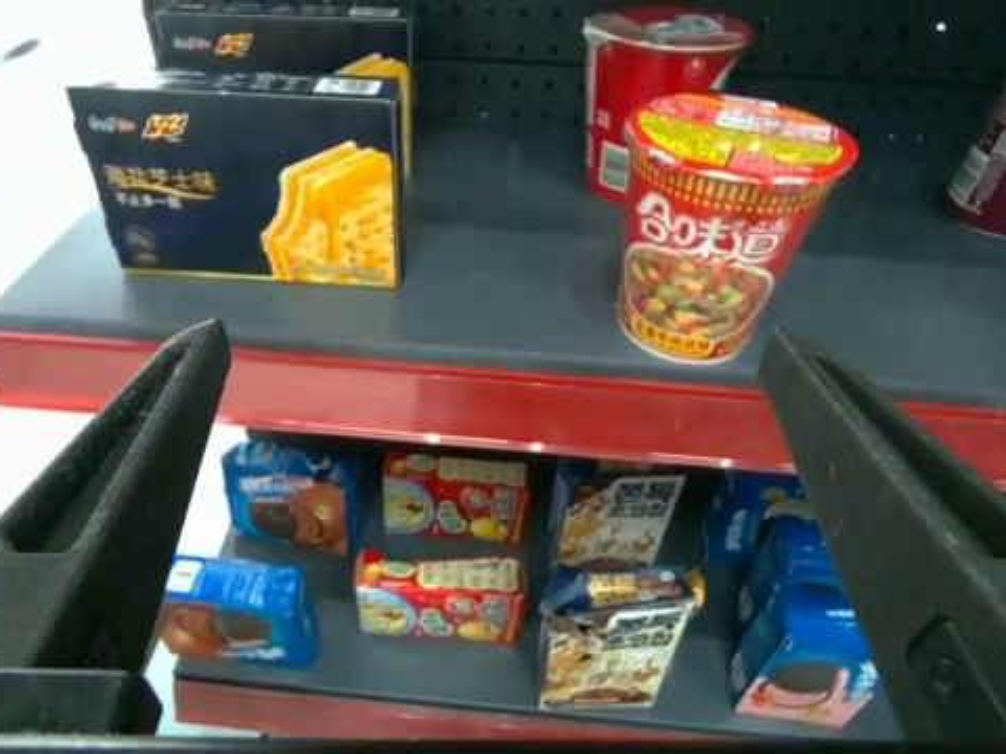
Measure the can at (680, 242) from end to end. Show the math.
Physical span ≈ 12.1 cm
Edge pixels: (628, 331), (765, 100)
Span in the image = √((765 - 628)² + (331 - 100)²) = 269 px
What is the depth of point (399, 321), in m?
0.345
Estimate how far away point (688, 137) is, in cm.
28.3
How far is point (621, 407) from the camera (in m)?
0.324
